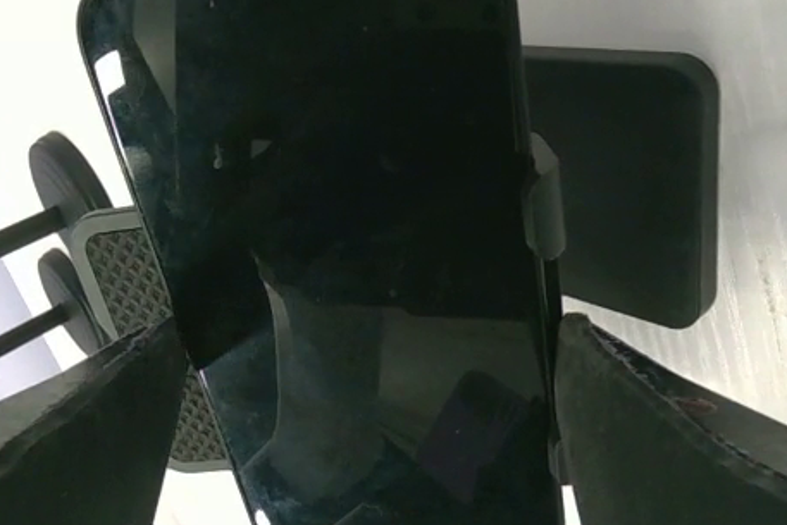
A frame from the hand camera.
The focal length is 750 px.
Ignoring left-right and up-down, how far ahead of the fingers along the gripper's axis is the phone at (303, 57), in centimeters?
1.2
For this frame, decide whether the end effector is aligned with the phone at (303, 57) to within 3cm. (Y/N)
N
